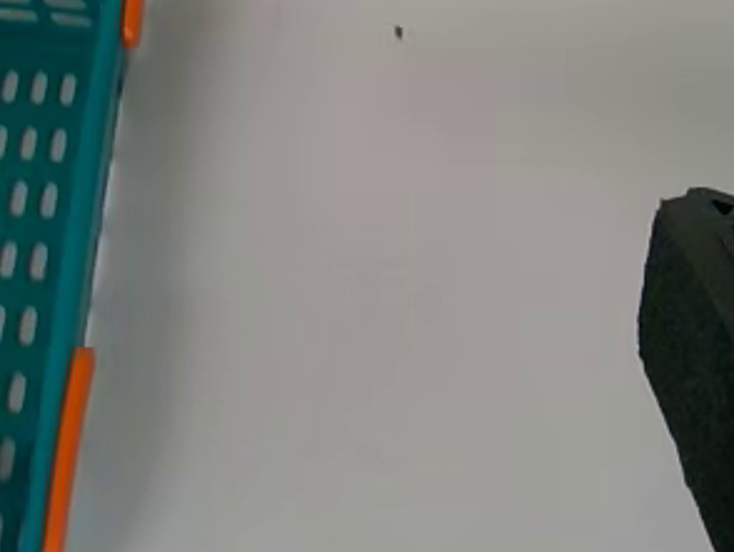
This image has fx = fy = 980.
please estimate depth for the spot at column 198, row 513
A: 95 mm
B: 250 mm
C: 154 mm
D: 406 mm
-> D: 406 mm
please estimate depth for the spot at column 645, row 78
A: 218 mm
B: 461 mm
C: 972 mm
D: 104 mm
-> B: 461 mm
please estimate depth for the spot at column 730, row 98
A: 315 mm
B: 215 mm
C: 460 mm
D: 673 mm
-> C: 460 mm
